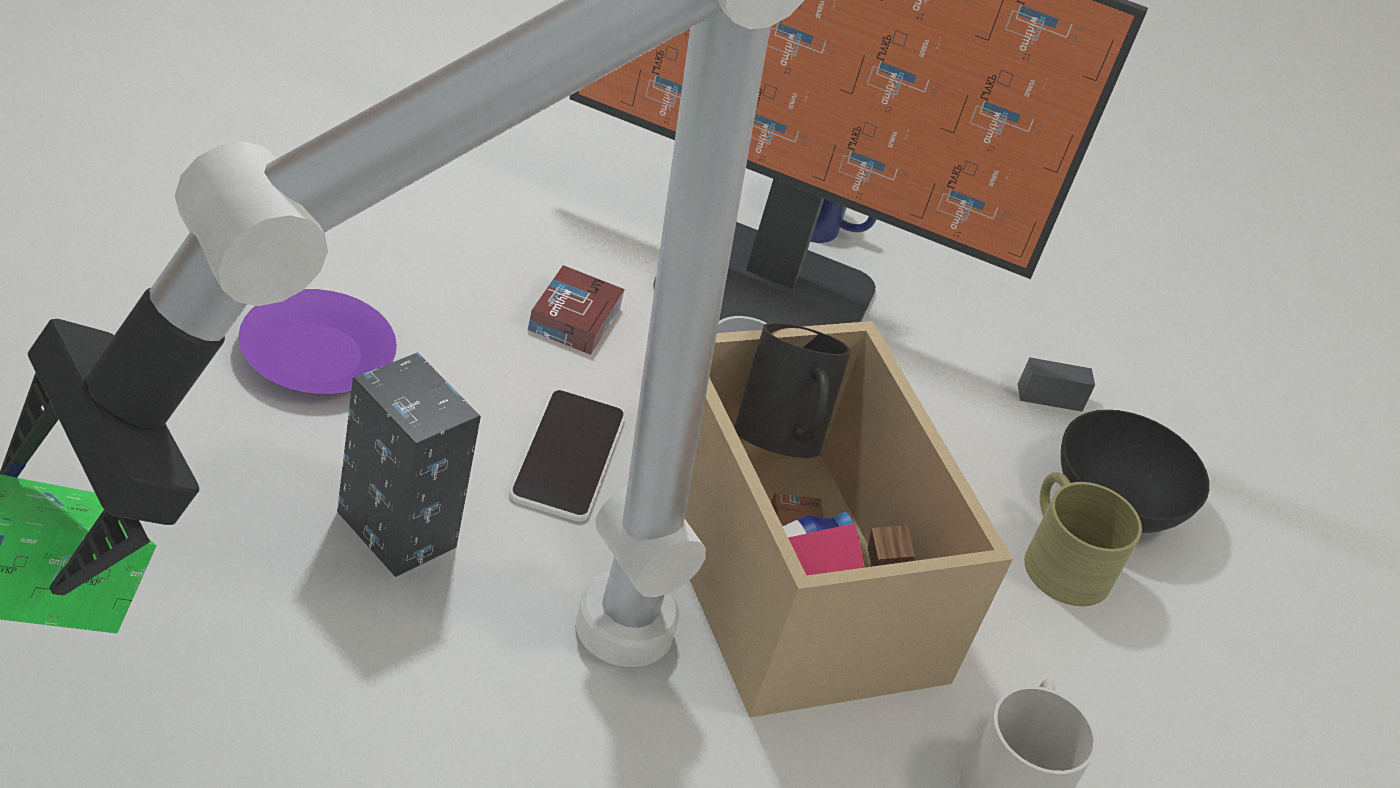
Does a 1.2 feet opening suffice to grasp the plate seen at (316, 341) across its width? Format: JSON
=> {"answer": true}
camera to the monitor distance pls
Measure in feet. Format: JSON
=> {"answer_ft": 6.0}
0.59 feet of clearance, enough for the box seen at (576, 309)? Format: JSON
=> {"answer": true}
